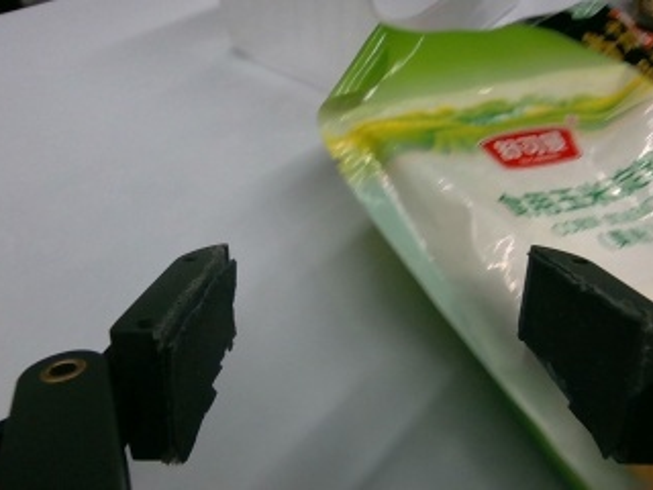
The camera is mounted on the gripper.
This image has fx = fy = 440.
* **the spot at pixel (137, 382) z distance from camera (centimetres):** 6.6
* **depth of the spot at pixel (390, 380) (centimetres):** 14.4
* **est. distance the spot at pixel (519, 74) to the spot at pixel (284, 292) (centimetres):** 12.6
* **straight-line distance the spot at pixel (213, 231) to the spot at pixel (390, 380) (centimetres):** 9.5
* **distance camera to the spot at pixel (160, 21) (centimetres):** 32.3
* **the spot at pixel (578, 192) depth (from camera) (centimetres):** 15.1
